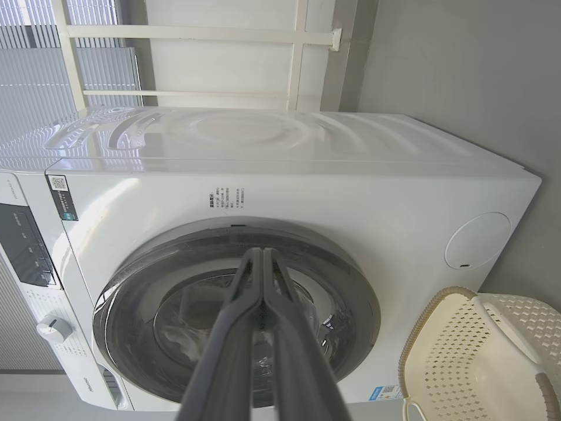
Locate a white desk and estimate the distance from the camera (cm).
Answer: no white desk in this image
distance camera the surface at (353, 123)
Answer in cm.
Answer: approx. 62.5 cm
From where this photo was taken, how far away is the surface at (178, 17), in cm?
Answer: approx. 96.5 cm
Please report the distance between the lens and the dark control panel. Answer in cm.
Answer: approx. 37.8 cm
